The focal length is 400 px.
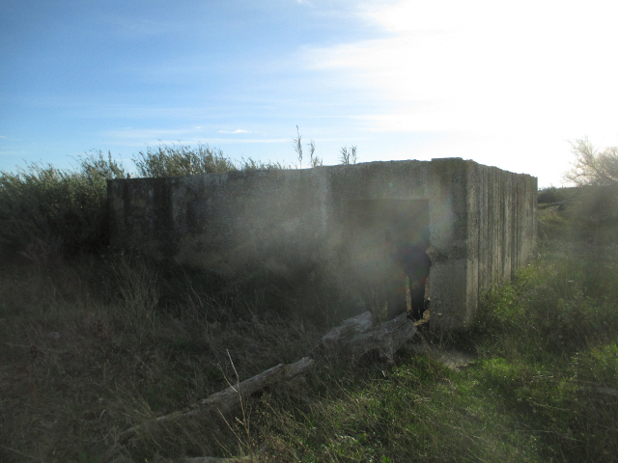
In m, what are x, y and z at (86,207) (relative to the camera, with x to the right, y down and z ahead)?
(-4.10, -0.44, 7.34)

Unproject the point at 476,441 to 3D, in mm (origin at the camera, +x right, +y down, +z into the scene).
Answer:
(1045, 1310, 2488)

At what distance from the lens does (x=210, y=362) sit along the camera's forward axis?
3867 mm

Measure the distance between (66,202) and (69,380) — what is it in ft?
15.4

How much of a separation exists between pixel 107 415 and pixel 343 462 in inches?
74.7

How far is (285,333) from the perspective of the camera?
426 centimetres

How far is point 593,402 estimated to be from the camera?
2.74 meters

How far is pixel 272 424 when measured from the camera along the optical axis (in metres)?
2.82

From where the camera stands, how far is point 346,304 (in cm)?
519

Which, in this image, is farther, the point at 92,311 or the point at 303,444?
the point at 92,311

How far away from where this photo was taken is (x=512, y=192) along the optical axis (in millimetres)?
6578

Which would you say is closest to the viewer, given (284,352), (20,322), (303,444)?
(303,444)

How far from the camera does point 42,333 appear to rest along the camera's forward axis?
438 centimetres

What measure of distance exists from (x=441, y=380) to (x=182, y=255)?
184 inches

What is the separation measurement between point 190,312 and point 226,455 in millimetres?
2728

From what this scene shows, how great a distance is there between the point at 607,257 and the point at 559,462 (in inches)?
252

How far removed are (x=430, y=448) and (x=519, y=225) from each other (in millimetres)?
5758

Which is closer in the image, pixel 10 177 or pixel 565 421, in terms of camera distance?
pixel 565 421

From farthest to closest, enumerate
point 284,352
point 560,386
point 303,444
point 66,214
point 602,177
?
point 602,177
point 66,214
point 284,352
point 560,386
point 303,444

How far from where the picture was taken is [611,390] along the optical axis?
283 cm

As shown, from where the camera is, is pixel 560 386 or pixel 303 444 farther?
pixel 560 386

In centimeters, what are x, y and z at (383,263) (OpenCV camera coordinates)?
(104, 45, 554)

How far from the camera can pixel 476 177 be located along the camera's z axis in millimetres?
4668
